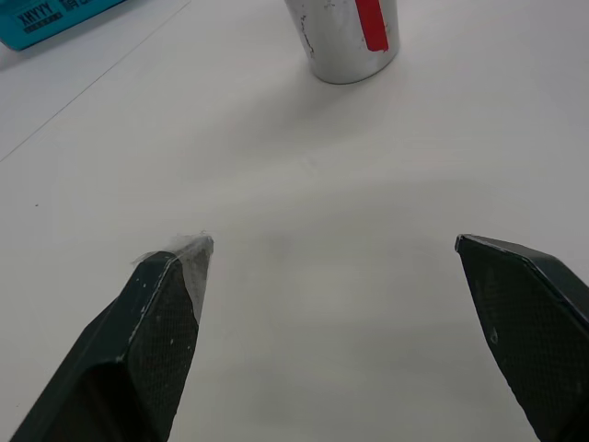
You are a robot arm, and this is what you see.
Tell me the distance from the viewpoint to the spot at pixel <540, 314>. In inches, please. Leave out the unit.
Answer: 3
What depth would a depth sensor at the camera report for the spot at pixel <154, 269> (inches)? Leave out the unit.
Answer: 3
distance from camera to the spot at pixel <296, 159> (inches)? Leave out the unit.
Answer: 7
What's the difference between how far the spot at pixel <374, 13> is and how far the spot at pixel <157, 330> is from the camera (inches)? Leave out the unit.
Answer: 4
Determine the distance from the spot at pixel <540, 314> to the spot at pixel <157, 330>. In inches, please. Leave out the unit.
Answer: 3
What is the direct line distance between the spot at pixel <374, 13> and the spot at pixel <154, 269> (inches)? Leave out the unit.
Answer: 6
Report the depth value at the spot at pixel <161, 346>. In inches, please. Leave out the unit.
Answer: 3
